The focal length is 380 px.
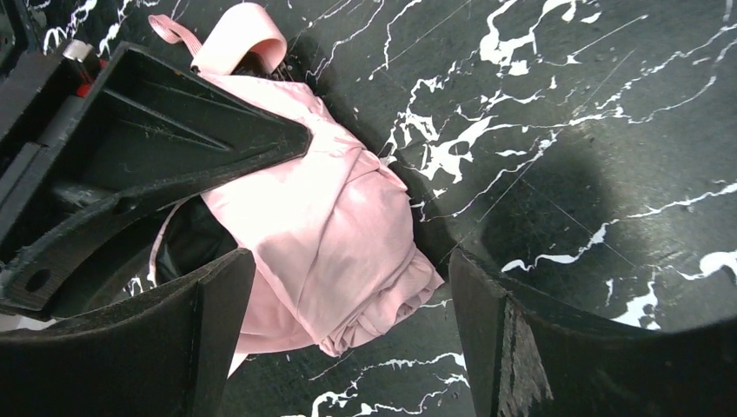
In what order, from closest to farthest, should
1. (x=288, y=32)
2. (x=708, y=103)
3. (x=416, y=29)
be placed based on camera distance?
(x=708, y=103)
(x=416, y=29)
(x=288, y=32)

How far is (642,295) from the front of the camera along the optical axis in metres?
0.149

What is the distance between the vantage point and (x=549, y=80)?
155 mm

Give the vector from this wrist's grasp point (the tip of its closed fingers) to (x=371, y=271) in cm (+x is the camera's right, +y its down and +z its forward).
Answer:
(0.9, 0.7, 1.0)

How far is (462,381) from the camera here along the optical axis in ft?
0.613

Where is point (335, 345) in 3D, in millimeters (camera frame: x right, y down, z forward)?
(-15, 58, 164)

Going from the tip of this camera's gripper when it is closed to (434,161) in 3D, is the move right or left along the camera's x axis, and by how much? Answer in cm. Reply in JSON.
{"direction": "right", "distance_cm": 3.9}

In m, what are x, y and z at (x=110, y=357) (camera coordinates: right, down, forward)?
(-0.045, 0.025, 0.065)

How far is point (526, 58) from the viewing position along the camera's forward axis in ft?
0.520

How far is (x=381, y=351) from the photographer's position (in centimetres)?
20.6

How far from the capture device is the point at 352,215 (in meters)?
0.156

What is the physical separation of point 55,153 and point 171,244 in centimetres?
5.6

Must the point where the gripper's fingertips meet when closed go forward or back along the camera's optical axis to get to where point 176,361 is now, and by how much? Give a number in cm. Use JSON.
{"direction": "back", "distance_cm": 6.1}

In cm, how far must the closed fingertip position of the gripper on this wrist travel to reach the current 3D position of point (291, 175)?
4.2

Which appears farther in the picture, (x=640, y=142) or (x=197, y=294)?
(x=640, y=142)

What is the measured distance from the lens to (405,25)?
0.588 feet

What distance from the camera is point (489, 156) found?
0.169m

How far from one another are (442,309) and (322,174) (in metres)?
0.090

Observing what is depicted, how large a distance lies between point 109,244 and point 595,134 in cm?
19.5

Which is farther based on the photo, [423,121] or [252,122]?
[423,121]

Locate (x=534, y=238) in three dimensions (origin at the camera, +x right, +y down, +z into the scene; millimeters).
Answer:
(73, 11, 165)

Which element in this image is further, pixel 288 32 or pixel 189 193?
pixel 288 32

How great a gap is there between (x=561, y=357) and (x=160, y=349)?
81 mm

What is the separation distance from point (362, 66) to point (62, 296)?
0.160m

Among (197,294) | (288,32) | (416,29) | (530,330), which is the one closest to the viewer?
(530,330)

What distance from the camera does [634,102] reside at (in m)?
0.144

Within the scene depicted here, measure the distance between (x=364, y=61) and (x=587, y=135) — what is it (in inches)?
4.28
